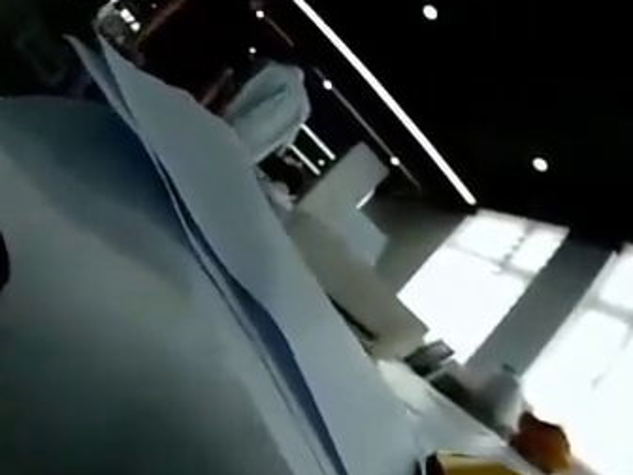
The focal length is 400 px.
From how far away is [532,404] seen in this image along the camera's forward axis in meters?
2.421

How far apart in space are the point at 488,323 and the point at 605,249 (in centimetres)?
128.9

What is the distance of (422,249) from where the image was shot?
5114 millimetres

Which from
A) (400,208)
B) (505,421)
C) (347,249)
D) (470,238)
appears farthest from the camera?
(400,208)

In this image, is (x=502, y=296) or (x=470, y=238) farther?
(x=470, y=238)

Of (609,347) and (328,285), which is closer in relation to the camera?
(328,285)

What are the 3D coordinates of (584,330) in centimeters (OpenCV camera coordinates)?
(203.1, 70.8, 248.1)

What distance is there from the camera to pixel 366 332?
3.165ft

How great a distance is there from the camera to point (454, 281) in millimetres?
4180

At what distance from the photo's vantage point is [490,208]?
4504 millimetres

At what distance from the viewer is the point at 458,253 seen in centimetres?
447.5

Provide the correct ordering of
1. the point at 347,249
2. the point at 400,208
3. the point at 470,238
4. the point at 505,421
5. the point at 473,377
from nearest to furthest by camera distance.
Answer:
the point at 347,249 < the point at 505,421 < the point at 473,377 < the point at 470,238 < the point at 400,208

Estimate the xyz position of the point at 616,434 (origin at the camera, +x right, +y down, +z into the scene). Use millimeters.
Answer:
(1834, 1253, 1744)

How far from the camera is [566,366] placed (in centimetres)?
241.2

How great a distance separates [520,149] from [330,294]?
3.259m

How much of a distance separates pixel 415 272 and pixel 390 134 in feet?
6.569

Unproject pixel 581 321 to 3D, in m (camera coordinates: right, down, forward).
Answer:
(2.047, 0.647, 2.562)

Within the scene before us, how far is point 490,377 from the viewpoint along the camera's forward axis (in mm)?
2326

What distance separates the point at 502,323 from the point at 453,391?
3.075 feet

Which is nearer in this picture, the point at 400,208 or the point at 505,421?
the point at 505,421

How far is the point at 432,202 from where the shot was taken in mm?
5869

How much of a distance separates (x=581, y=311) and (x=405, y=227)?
3.449m

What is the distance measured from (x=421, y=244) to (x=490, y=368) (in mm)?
2542
